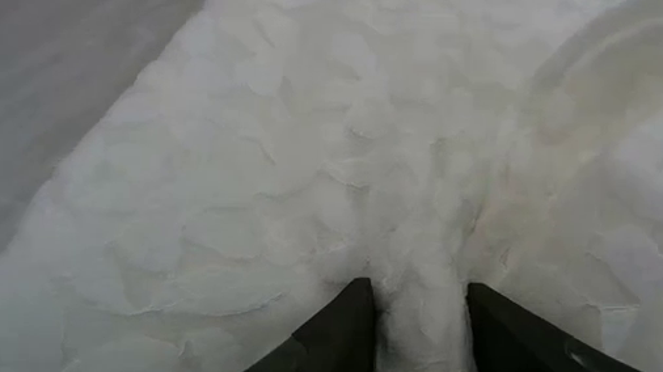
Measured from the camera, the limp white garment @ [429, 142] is 4.6 inches away.
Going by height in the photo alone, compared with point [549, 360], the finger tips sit higher.
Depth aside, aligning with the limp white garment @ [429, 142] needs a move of 0.1 inches right and 1.5 inches up.
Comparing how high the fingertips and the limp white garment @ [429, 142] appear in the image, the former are lower.
